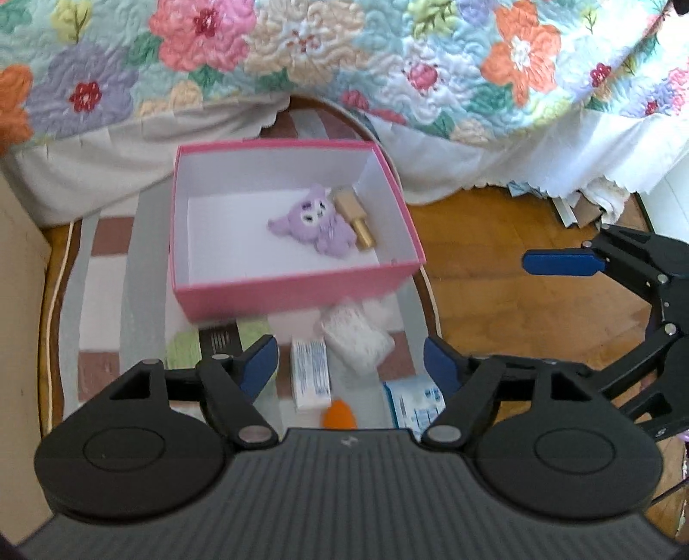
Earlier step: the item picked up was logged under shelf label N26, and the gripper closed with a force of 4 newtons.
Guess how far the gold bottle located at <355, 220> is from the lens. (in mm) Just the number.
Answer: 467
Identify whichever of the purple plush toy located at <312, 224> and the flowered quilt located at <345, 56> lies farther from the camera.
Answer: purple plush toy
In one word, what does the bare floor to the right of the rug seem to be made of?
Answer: Wood
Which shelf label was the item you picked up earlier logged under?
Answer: Shelf label N26
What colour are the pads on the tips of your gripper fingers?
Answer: The pads on my gripper fingers are dark blue.
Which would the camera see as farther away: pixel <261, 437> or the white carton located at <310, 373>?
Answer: white carton located at <310, 373>
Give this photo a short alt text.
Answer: Robot gripper above an open box beside a bed
